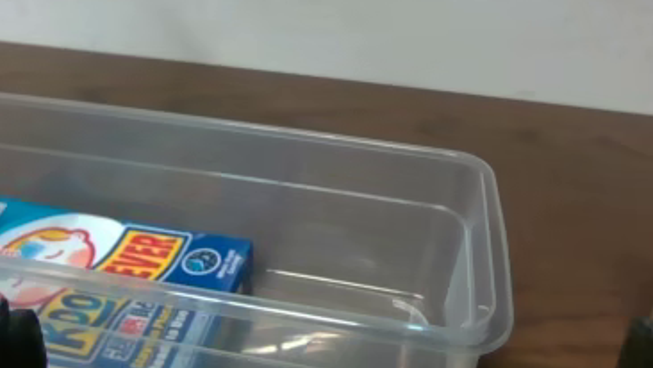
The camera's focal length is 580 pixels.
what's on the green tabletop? tabletop is brown, not green; a clear plastic container is on it
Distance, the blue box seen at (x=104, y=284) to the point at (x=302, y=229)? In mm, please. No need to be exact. 145
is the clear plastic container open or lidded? open, no lid
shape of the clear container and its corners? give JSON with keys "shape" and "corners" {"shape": "rectangular", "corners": "rounded"}
